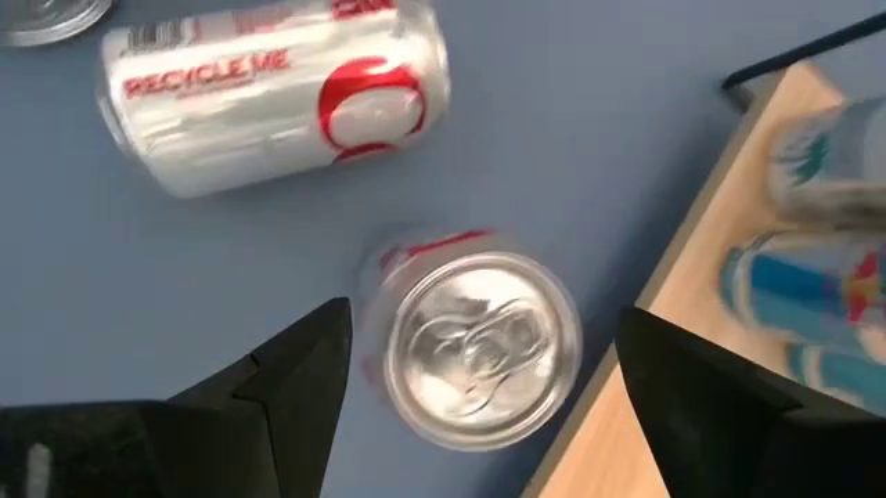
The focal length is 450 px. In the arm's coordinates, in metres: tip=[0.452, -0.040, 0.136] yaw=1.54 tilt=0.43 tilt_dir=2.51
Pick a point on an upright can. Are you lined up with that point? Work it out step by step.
Upright can: pixel (476, 345)
Spot straight below the gripper: (460, 312)
Gap right in the image ≈ 0.004 m
Gap up in the image ≈ -0.009 m
Image right, in the arm's axes = (cos(yaw), sin(yaw)) = (cos(1.54), sin(1.54)) = (0.031, 1.000)
Image up, in the arm's axes = (-sin(yaw), cos(yaw)) = (-1.000, 0.031)
Move = gap right × image right + gap up × image up = 0.004 × (0.031, 1.000) + (-0.009) × (-1.000, 0.031) = (0.009, 0.004) m
Goal = tip + move = (0.452, -0.040) + (0.009, 0.004) = (0.461, -0.036) m
Length of the move = √(0.009² + 0.004²) = 0.010 m
Lined up (within 0.02 m)? 0.010 < 0.02, so yes
